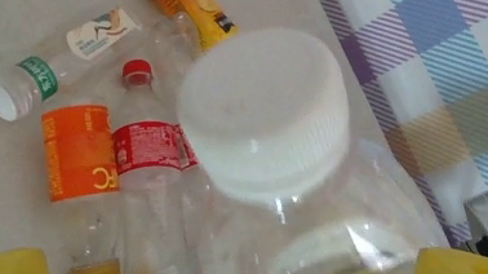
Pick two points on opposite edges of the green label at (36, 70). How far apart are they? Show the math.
Real size ≈ 3.6 cm
Edges: (28, 59), (53, 93)
Size in pixels = √((53 − 28)² + (93 − 59)²) = 42 px
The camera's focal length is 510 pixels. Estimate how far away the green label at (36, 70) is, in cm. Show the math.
Distance from the camera = focal length × real size ÷ size in pixels = 510 × 3.6 ÷ 42 = 43.7 cm
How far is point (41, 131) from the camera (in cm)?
46.7
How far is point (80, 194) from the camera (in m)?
0.409
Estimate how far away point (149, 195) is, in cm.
49.6
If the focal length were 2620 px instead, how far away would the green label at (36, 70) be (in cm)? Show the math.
Distance from the camera = focal length × real size ÷ size in pixels = 2620 × 3.6 ÷ 42 = 224.6 cm
